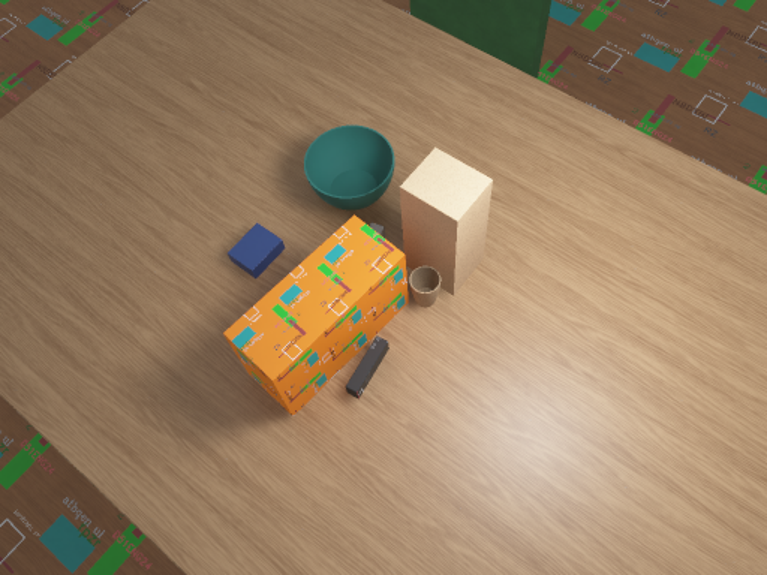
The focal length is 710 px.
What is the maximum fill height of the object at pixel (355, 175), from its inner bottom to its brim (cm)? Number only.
8
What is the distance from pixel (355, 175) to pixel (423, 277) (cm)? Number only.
24
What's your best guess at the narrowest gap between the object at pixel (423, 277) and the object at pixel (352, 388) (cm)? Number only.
8
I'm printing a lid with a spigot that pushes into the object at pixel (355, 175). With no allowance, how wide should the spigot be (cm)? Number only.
14
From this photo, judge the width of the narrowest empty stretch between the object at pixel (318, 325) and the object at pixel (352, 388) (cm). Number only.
1
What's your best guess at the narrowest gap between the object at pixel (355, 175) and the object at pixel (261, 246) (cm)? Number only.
9
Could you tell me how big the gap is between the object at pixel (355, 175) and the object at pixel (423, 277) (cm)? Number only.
14
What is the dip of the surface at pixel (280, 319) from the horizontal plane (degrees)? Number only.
0
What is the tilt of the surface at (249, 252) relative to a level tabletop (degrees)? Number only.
0
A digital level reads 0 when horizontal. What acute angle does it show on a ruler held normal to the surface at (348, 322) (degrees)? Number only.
0
